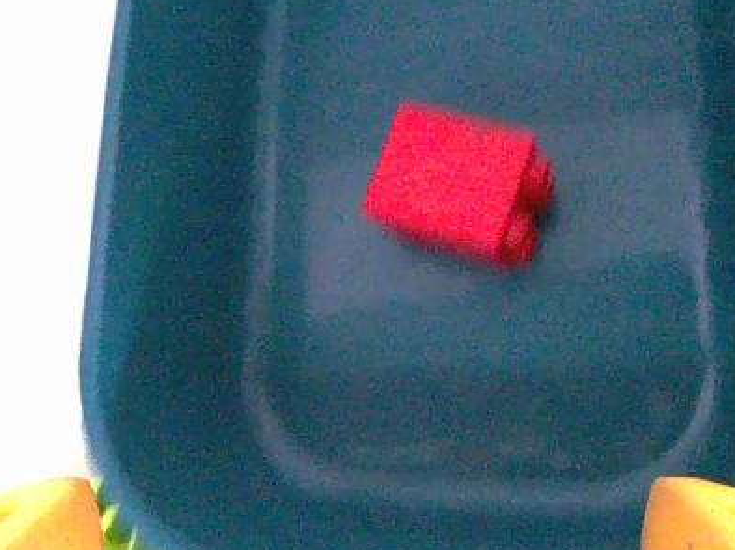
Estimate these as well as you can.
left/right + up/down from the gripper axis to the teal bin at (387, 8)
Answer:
To center the teal bin at (387, 8) on the tool axis, the gripper moves 0.3in right and 1.4in up.
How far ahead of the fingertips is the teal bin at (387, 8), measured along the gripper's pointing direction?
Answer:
Measured along the approach axis, the fingertips are short of the teal bin at (387, 8) by 7.3in.
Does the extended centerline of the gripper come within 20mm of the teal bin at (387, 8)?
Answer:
no
